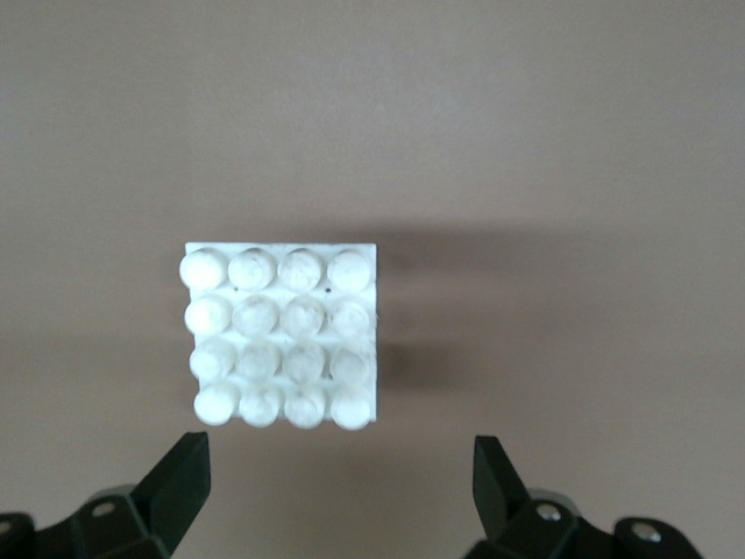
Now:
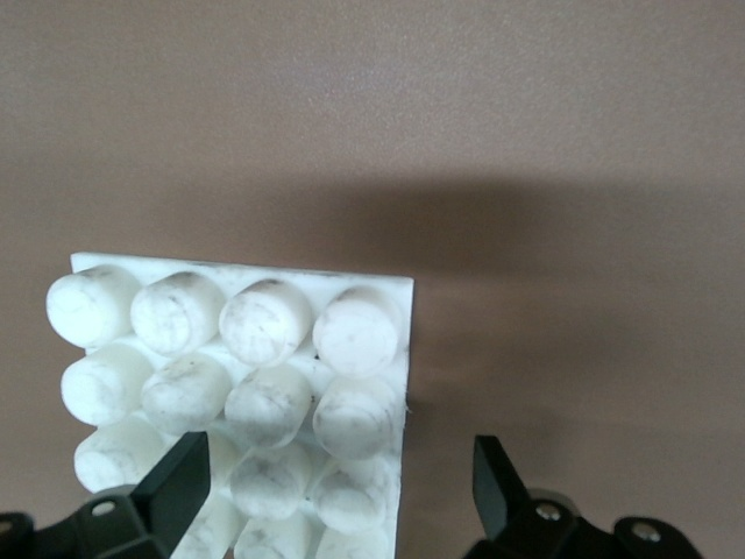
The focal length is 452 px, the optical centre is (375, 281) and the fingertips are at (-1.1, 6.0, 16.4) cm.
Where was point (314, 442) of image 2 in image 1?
[327, 340]
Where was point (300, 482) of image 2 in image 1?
[321, 362]
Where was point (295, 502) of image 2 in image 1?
[320, 370]
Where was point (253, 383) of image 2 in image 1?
[295, 302]
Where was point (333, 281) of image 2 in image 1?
[334, 247]
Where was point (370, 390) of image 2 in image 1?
[358, 300]
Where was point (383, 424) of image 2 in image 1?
[366, 317]
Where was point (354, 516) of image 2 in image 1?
[353, 372]
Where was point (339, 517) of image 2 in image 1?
[344, 374]
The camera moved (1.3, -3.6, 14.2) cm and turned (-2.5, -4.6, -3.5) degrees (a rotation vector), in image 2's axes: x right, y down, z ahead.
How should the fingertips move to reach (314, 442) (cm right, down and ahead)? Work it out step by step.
In image 1: (327, 340)
Lens distortion: small
With the camera's turn undone = (327, 340) rotated by (2.5, 4.6, 3.5) degrees = (361, 318)
Shift in y = 318 − 442 = -124 px
Pixels from centre = 318 − 281 = 37 px
Depth = (focal length × move down − pixels from centre × move ahead) / shift = (452 × (-3.6) − 37 × 14.2) / (-124) = (-1627.2 − 525.4) / (-124) = -2152.6 / (-124) = 17.4 cm
Right of the camera = (x − centre x) × depth / focal length = (314 − 375) × 17.4 / 452 = -2.3 cm
Down from the camera = (y − centre y) × depth / focal length = (442 − 281) × 17.4 / 452 = 6.2 cm
Offset = (right, down, depth) − fingertips = (-2.3, 6.2, 17.4) − (-1.1, 6.0, 16.4) = (-1.2, 0.2, 1.0) cm
Between the fingers? maybe
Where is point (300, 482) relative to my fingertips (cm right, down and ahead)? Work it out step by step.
In image 1: (321, 362)
Lens distortion: small
With the camera's turn undone = (321, 362) rotated by (2.5, 4.6, 3.5) degrees = (354, 339)
Shift in y = 339 − 482 = -143 px
Pixels from centre = 339 − 281 = 58 px
Depth = (focal length × move down − pixels from centre × move ahead) / shift = (452 × (-3.6) − 58 × 14.2) / (-143) = (-1627.2 − 823.6) / (-143) = -2450.8 / (-143) = 17.1 cm
Right of the camera = (x − centre x) × depth / focal length = (300 − 375) × 17.1 / 452 = -2.8 cm
Down from the camera = (y − centre y) × depth / focal length = (482 − 281) × 17.1 / 452 = 7.6 cm
Offset = (right, down, depth) − fingertips = (-2.8, 7.6, 17.1) − (-1.1, 6.0, 16.4) = (-1.7, 1.6, 0.7) cm
Between the fingers? maybe
